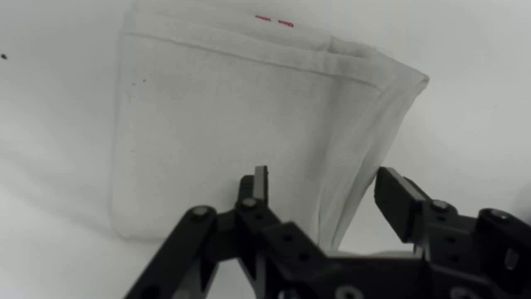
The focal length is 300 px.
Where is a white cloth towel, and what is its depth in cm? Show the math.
Pixel: (249, 92)
Edge pixels: (118, 116), (395, 132)
Size in the image = √((395 − 118)² + (132 − 116)²) = 277 px
Physical size ≈ 17.4 cm
Distance from the camera = focal length × physical size / size in the image = 300 × 17.4 / 277 = 18.8 cm
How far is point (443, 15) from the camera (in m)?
0.22
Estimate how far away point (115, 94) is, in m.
0.18
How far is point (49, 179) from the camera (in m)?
0.18
